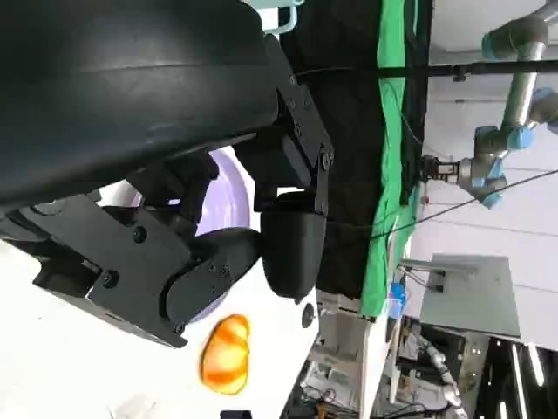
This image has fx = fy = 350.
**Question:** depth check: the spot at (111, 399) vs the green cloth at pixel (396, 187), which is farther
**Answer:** The green cloth at pixel (396, 187).

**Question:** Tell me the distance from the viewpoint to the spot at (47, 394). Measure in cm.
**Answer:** Approx. 26.3 centimetres.

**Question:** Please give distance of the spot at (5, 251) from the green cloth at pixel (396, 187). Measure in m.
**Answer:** Approx. 1.034 metres.

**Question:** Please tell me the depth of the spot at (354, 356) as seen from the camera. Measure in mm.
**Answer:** Approx. 1248 millimetres.

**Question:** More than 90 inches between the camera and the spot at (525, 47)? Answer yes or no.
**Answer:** No.

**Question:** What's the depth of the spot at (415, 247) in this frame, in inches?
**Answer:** Approx. 85.7 inches.

